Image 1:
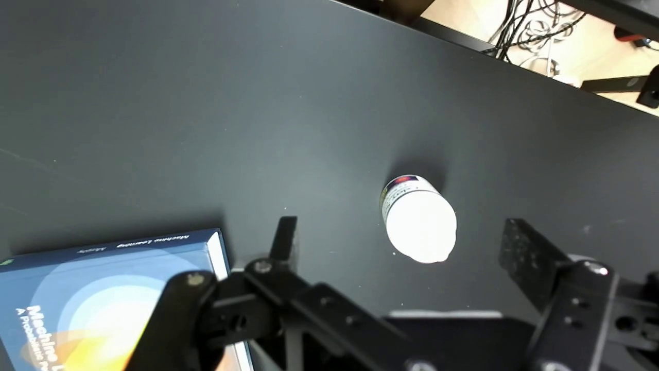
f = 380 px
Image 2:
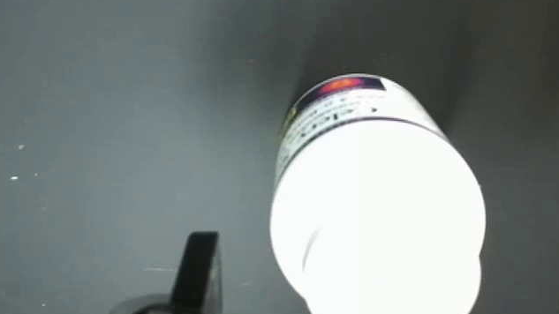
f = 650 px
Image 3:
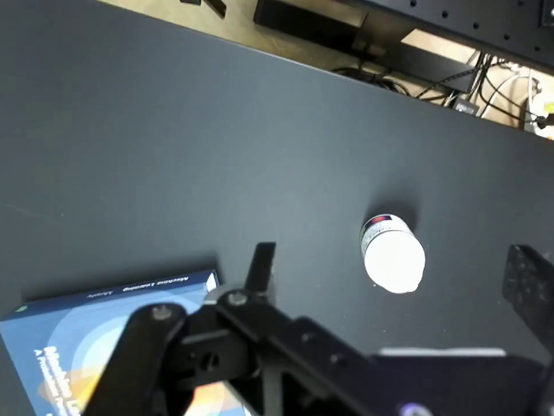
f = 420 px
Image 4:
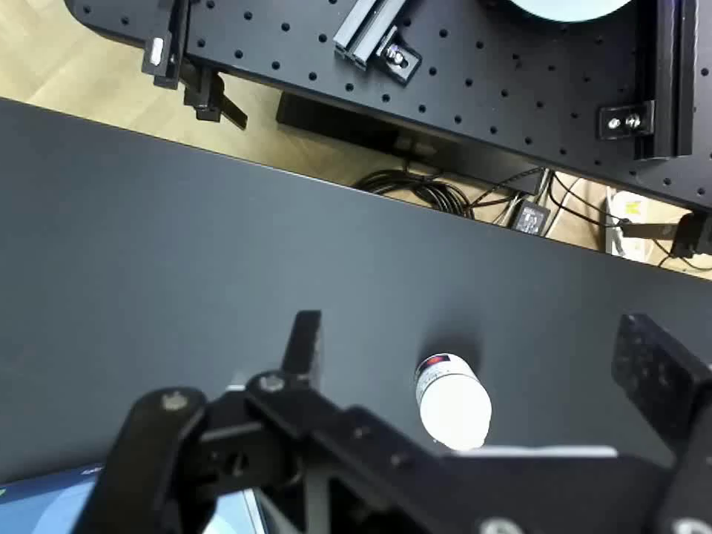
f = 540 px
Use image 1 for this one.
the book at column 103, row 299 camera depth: 370 mm
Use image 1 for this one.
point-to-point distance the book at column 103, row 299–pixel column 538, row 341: 403 mm
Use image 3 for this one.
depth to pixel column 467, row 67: 1115 mm
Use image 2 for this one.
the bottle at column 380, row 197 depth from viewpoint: 147 mm
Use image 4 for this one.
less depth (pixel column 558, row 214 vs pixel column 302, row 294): pixel column 302, row 294
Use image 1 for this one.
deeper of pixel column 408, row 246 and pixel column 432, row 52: pixel column 432, row 52
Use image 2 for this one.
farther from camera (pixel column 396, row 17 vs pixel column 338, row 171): pixel column 396, row 17
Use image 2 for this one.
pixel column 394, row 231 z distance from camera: 144 mm
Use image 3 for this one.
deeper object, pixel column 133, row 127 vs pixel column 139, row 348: pixel column 133, row 127
